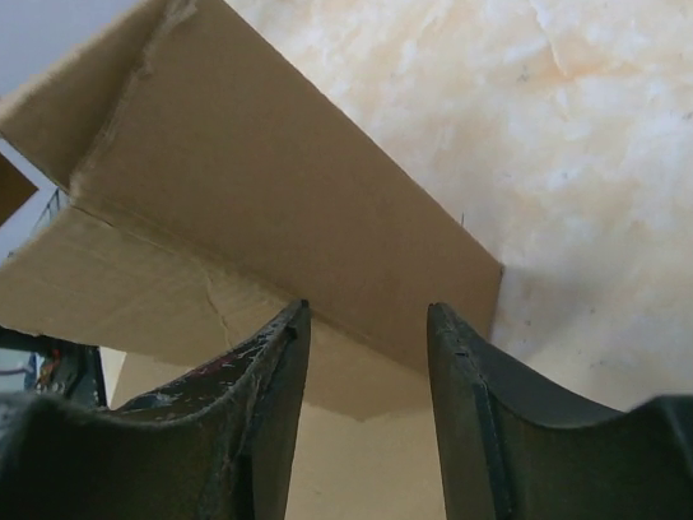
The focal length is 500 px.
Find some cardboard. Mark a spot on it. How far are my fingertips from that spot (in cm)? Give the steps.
Where the fingertips would meet: pixel (363, 319), depth ≈ 14.9 cm
Cardboard: pixel (229, 195), depth ≈ 12.9 cm
Forward = object depth - fingertip depth = 12.9 - 14.9 = -2.0 cm
Right of the fingertips ≈ -3.4 cm
Down from the fingertips ≈ -3.4 cm
Straight-line distance = √(forward² + right² + down²) = √((-2.0)² + (-3.4)² + (-3.4)²) = 5.2 cm
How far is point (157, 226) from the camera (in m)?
0.12
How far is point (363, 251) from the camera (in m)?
0.17
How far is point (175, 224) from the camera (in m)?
0.12
